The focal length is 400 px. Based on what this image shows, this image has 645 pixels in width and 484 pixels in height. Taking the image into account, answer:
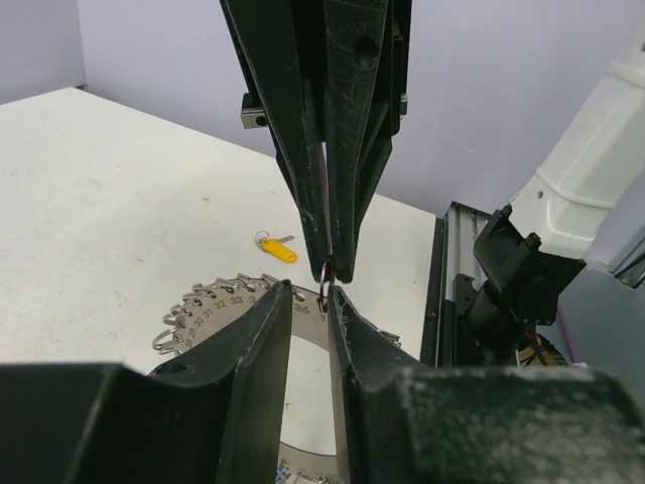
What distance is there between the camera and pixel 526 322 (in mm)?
373

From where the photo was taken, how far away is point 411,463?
2.9 cm

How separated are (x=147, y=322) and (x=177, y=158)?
32.0 cm

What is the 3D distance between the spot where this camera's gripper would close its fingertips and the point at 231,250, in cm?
33.6

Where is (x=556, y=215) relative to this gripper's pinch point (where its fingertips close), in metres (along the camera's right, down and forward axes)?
(0.198, -0.043, 0.172)

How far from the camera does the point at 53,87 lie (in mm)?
703

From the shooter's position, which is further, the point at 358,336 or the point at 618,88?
the point at 618,88

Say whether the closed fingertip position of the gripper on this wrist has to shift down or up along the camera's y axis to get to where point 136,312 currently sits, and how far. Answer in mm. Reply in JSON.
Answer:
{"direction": "down", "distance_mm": 45}

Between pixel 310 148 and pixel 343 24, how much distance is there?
4.0 cm

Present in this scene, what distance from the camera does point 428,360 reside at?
0.409 meters

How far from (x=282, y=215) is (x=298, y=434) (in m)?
0.306

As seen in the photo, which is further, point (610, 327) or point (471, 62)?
point (471, 62)

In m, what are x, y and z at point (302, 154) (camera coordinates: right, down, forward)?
(-0.006, -0.032, 0.138)

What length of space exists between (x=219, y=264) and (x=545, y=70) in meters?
0.515

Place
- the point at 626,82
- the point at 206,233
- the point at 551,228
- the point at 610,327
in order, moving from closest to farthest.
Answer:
the point at 626,82, the point at 551,228, the point at 206,233, the point at 610,327

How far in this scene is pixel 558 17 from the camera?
0.511 m

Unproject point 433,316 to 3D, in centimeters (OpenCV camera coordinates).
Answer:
(13.3, 8.2, 46.5)

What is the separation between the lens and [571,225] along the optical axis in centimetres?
32.2

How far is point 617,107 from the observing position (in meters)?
0.279

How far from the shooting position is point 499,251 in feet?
1.222

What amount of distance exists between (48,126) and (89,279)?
0.347 meters

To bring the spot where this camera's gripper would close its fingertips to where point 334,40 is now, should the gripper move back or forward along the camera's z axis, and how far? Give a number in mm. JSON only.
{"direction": "back", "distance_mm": 26}

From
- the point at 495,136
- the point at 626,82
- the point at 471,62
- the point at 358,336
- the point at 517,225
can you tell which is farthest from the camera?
the point at 495,136

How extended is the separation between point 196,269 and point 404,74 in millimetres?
329

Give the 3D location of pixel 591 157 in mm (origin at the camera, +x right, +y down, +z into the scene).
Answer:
(205, -67, 296)

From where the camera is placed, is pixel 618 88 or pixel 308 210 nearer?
pixel 308 210

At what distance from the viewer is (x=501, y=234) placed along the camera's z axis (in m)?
0.376
